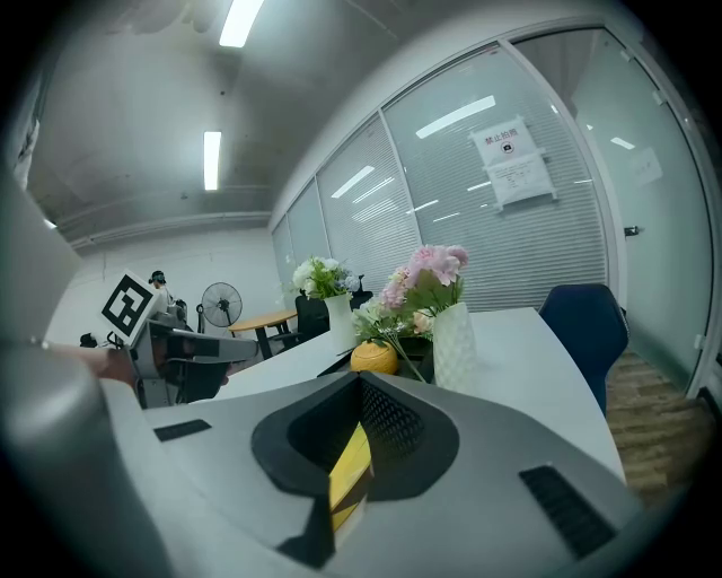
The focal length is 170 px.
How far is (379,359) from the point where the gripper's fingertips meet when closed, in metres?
0.222

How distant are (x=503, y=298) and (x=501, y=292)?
0.036m

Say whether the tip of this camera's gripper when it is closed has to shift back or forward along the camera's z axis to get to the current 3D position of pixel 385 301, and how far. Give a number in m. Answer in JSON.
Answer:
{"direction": "forward", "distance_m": 0.159}

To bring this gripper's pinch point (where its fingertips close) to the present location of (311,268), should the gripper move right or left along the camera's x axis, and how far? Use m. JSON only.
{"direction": "left", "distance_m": 0.108}

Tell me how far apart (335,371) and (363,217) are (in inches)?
54.51

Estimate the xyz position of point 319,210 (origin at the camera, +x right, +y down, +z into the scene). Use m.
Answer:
(-0.503, -0.966, 1.996)

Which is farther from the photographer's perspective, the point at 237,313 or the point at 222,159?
the point at 237,313

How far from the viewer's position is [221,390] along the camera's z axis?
1.429 ft

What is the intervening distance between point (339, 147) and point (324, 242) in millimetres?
1094

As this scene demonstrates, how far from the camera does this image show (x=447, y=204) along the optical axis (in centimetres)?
94.5

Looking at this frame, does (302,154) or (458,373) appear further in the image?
(302,154)

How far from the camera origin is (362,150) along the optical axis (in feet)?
4.335

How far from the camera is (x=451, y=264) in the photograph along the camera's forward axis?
0.224 meters

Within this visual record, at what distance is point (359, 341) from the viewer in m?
0.471

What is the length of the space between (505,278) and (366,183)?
1.306 meters

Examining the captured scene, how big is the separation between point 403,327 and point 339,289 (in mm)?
202

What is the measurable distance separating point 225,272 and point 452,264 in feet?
13.941

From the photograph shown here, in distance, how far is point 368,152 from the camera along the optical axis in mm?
1283

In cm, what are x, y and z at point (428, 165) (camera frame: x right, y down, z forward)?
(45.8, -82.2, 95.6)

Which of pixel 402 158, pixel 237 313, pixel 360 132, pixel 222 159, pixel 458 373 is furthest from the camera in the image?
pixel 237 313

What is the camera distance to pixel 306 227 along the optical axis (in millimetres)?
2331

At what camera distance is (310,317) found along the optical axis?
6.285ft

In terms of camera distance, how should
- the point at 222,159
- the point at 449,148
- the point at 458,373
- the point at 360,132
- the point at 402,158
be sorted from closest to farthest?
the point at 458,373
the point at 449,148
the point at 402,158
the point at 360,132
the point at 222,159

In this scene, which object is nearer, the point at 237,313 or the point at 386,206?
the point at 386,206

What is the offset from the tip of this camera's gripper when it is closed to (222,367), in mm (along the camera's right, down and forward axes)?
(-158, 43, 55)

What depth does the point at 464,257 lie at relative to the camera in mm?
273

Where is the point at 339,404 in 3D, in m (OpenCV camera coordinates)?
(-0.011, 0.063, 0.081)
